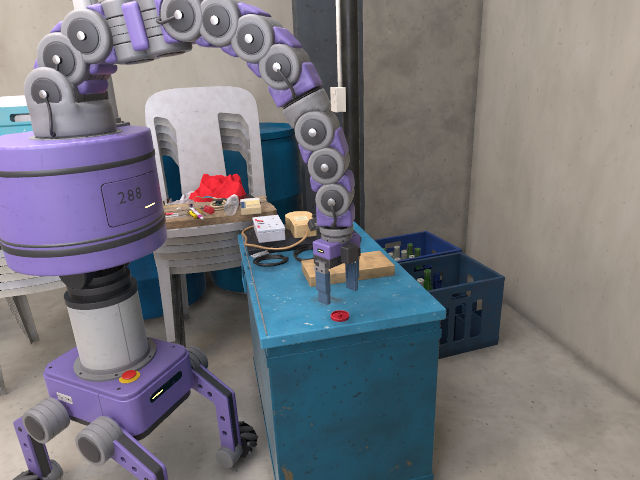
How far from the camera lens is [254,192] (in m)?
1.931

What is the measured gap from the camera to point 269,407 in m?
1.147

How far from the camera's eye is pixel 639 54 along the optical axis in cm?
138.3

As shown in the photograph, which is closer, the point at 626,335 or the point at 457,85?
the point at 626,335

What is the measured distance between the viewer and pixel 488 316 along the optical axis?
5.965ft

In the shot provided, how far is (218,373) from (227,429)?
1.647ft

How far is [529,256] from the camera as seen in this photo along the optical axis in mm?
1990

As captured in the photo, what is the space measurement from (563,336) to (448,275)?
1.649ft

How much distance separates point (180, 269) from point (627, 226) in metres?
1.497

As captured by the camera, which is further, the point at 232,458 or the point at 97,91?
the point at 232,458

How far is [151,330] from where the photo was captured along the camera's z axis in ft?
6.893

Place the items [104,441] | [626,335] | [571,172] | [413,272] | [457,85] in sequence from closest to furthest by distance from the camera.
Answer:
[104,441], [626,335], [571,172], [413,272], [457,85]

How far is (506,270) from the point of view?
7.104 ft

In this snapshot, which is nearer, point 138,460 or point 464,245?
point 138,460

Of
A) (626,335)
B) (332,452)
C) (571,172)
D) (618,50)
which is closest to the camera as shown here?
(332,452)

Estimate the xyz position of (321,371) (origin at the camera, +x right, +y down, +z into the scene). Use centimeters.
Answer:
(0.3, 29.5, 104.2)

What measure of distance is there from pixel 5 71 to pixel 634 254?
2818 mm

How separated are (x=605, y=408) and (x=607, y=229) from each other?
23.17 inches

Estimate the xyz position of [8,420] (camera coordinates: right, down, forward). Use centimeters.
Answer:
(-105.6, 61.2, 157.6)

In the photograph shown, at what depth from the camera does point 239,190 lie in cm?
179.2

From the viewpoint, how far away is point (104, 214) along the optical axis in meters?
0.927

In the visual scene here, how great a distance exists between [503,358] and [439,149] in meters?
1.032

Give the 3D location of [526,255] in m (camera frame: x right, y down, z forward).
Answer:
(0.892, 0.067, 2.009)
